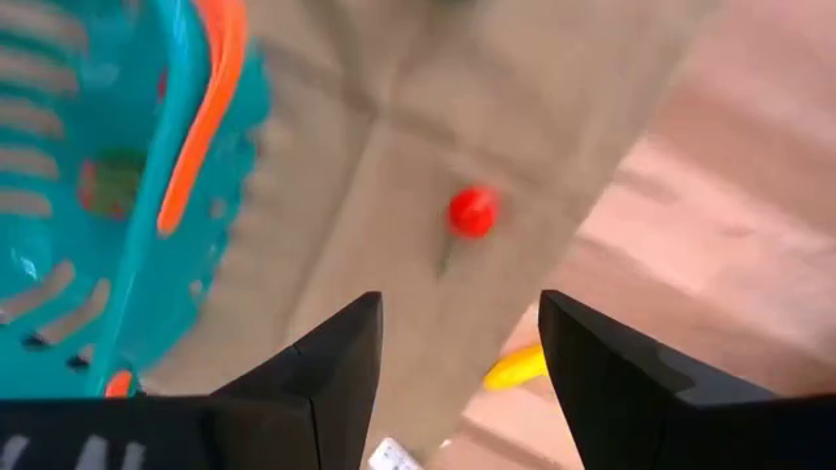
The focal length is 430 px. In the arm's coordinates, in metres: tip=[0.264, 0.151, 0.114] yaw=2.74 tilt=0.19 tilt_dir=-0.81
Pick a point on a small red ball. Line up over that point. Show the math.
Small red ball: at (474, 204)
Going straight down, the gripper lands at: (483, 214)
Offset right in the picture ~ -0.005 m
Offset up in the picture ~ 0.006 m
Picture right, in the arm's axes = (cos(yaw), sin(yaw)) = (cos(2.74), sin(2.74)) = (-0.920, 0.391)
Picture up, in the arm's axes = (-sin(yaw), cos(yaw)) = (-0.391, -0.920)
Move = offset right * picture right + offset up * picture up = -0.005 * (-0.920, 0.391) + 0.006 * (-0.391, -0.920) = (0.002, -0.007) m
New position = tip + move = (0.264, 0.151) + (0.002, -0.007) = (0.266, 0.144) m
Length of the move = sqrt(0.002**2 + (-0.007)**2) = 0.007 m
Lined up already (within 0.02 m)? 0.007 < 0.02, so yes
